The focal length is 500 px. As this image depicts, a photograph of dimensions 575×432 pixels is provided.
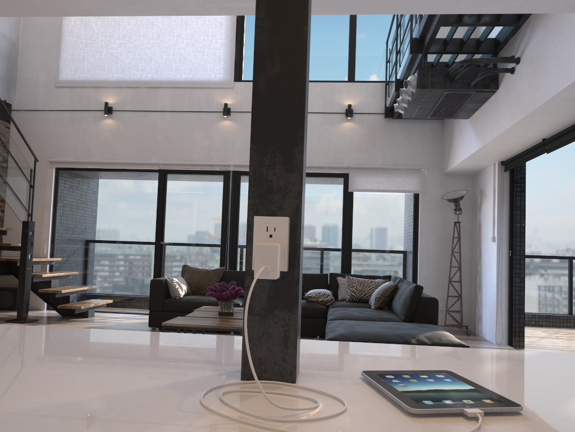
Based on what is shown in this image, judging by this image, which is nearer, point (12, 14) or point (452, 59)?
point (12, 14)

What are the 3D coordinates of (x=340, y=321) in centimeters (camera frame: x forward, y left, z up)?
(428, -45, -84)

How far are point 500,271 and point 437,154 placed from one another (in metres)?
1.88

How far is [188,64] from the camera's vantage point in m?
7.07

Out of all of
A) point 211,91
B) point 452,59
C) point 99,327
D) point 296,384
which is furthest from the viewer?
point 211,91

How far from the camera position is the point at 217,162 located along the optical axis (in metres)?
6.96

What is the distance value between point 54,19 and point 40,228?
3.07m

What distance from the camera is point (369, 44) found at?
6941 mm

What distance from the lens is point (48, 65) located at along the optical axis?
23.8ft

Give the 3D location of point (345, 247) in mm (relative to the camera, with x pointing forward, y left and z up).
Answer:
(6782, -792, -320)

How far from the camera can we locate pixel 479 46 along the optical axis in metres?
4.42

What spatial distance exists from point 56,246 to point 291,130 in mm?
7093

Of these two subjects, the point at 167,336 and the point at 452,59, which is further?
the point at 452,59

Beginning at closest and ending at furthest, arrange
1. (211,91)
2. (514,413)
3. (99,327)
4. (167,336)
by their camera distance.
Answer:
(514,413) → (167,336) → (99,327) → (211,91)

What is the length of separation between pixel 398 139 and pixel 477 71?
2.27m

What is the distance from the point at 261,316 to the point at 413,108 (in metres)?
4.66

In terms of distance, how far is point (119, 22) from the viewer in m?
7.20

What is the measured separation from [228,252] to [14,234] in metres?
3.12

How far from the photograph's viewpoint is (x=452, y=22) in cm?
397

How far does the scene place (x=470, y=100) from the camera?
479 cm

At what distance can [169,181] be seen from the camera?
709 cm

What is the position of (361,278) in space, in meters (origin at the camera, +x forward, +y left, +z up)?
(6.22, -0.92, -0.68)
